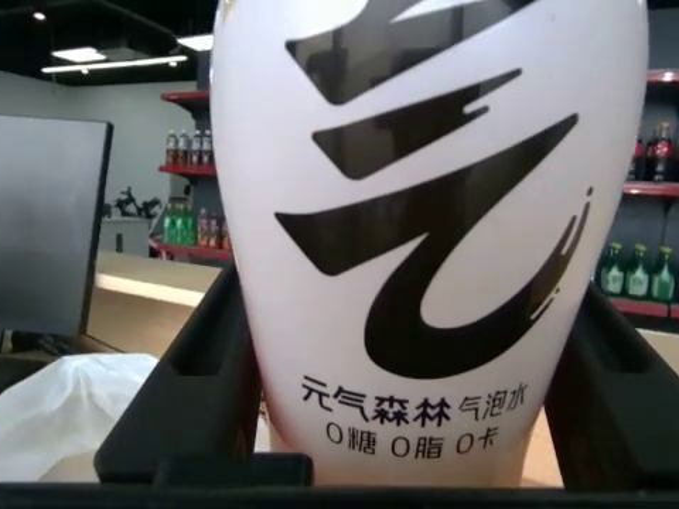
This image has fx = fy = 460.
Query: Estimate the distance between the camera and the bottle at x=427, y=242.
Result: I'd estimate 6.0 centimeters.
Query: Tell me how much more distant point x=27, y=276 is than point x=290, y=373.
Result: Estimated 56.5 centimeters.
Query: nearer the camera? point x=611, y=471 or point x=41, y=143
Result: Point x=611, y=471 is closer.
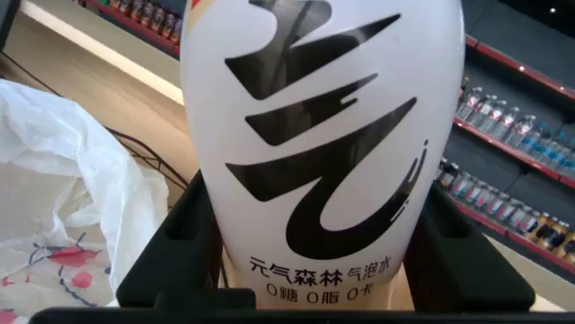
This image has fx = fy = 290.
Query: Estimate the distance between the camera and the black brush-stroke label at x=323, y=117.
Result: I'd estimate 5.7 centimeters.
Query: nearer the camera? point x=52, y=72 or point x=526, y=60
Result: Point x=52, y=72 is closer.
